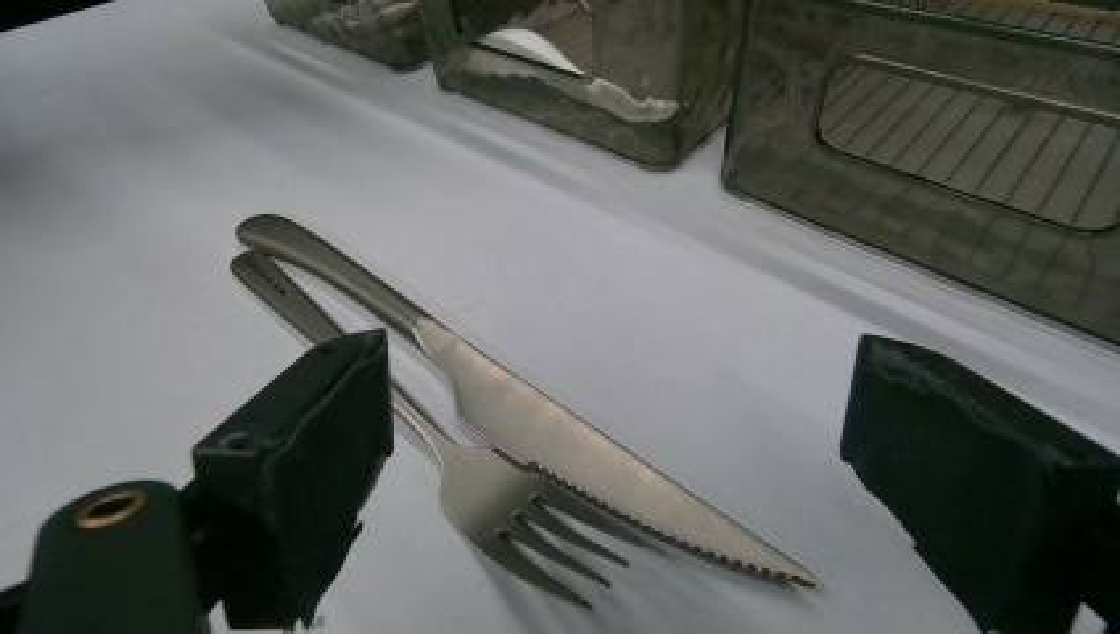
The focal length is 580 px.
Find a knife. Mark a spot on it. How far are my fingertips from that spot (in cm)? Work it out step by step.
Where the fingertips would meet: pixel (604, 350), depth ≈ 11.2 cm
Knife: pixel (550, 442), depth ≈ 15.6 cm
Ahead = object depth − fingertip depth = 15.6 − 11.2 = 4.4 cm
Right of the fingertips ≈ -1.1 cm
Down from the fingertips ≈ 2.7 cm
Total distance = √(ahead² + right² + down²) = √(4.4² + (-1.1)² + 2.7²) = 5.3 cm
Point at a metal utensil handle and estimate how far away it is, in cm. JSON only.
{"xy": [270, 231], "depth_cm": 22.6}
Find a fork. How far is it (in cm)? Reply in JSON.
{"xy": [500, 500], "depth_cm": 14.6}
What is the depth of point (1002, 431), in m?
0.07
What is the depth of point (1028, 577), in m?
0.06
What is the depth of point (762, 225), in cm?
21.0
